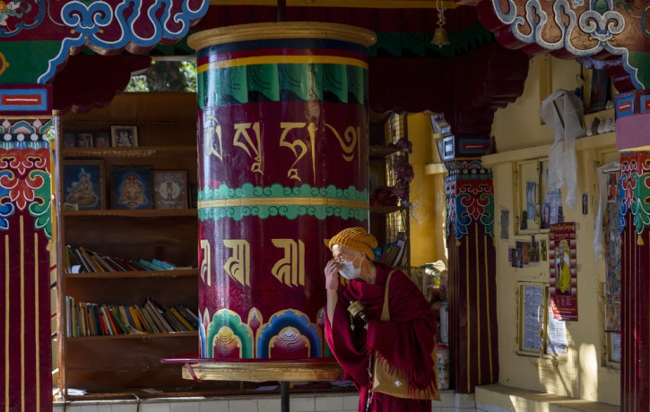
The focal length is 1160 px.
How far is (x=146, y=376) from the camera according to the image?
9.13 meters

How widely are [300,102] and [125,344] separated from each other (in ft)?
12.8

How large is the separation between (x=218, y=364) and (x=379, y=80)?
11.4 feet

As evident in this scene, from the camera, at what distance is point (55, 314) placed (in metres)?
9.53

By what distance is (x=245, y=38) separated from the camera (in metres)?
5.83

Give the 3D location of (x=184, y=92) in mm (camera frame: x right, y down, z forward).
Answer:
(-1117, -900, 9203)

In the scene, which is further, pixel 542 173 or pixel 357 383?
pixel 542 173

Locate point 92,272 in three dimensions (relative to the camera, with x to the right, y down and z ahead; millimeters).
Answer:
(-1761, 506, 8789)

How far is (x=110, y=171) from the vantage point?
909 cm

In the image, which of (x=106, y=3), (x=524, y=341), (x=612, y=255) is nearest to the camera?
(x=106, y=3)

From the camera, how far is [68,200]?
896 cm

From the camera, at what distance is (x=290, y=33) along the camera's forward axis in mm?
5789

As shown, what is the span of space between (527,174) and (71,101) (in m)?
3.38

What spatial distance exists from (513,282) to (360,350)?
3176mm

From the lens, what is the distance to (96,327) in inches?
349

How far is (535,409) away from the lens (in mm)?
8070

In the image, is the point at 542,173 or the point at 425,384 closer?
the point at 425,384

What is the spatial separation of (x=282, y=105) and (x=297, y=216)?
1.86 feet

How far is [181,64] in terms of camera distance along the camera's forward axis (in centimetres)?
1581

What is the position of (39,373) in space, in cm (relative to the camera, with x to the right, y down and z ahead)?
(-134, 79, 543)

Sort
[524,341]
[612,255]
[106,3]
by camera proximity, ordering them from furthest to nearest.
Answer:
1. [524,341]
2. [612,255]
3. [106,3]

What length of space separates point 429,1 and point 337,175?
9.47ft
